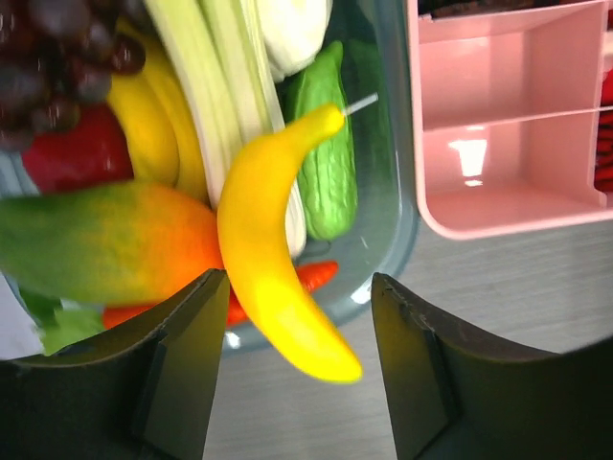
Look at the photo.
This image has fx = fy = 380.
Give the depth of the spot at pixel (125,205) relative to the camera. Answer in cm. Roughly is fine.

The estimated depth of the spot at pixel (125,205) from the camera is 18cm.

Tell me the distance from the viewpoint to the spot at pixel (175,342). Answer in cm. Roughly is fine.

The camera is separated from the spot at pixel (175,342) by 9cm.

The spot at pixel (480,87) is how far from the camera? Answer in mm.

Relative to the camera, the spot at pixel (480,87) sits at a depth of 278mm.

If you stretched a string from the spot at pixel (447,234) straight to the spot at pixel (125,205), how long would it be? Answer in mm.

The spot at pixel (447,234) and the spot at pixel (125,205) are 176mm apart.

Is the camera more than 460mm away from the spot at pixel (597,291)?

No.

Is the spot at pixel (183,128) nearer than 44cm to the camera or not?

Yes.

